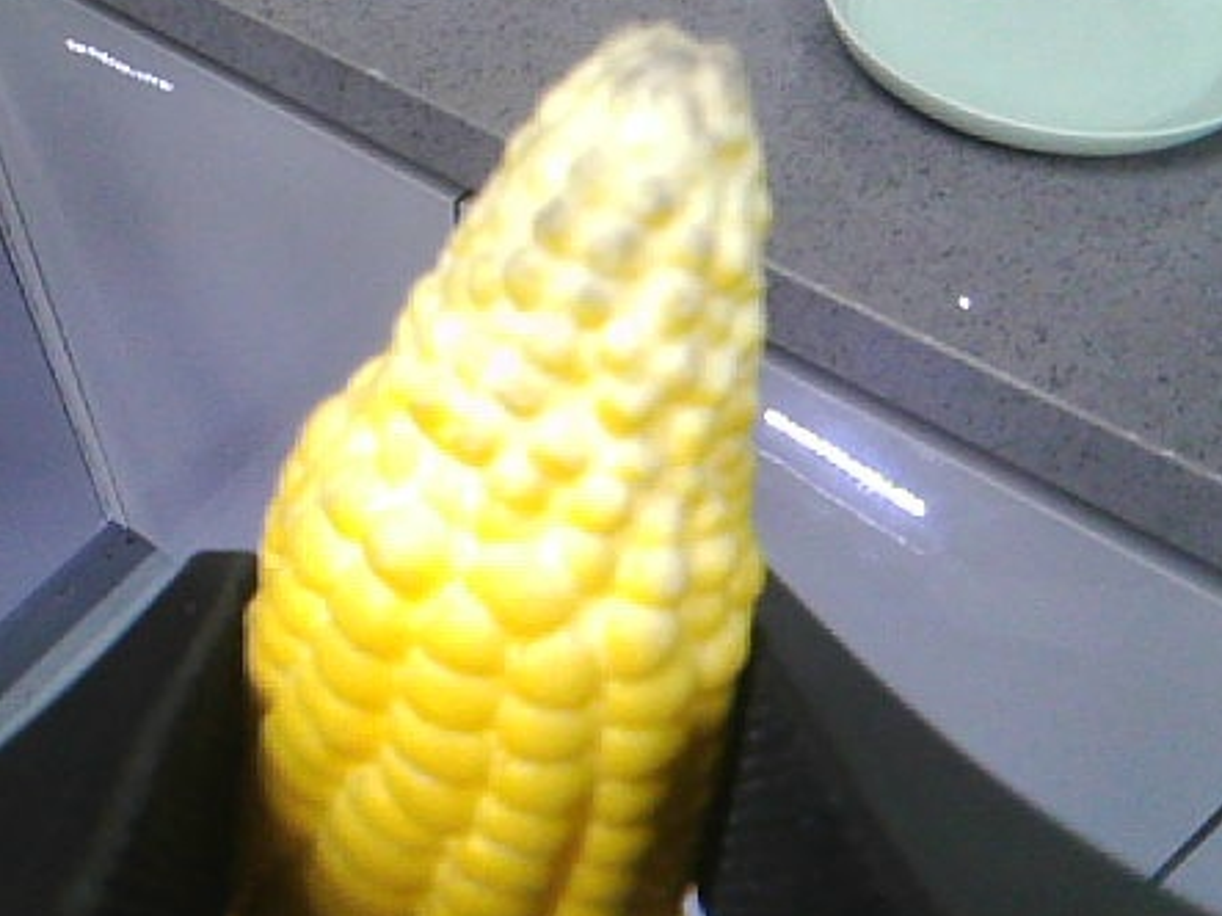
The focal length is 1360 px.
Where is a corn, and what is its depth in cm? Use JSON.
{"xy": [497, 624], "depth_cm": 9.1}
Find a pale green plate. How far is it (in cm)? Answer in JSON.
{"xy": [1055, 12], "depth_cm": 63.2}
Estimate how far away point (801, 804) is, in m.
0.086
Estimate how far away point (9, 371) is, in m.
1.114
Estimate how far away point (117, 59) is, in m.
0.773
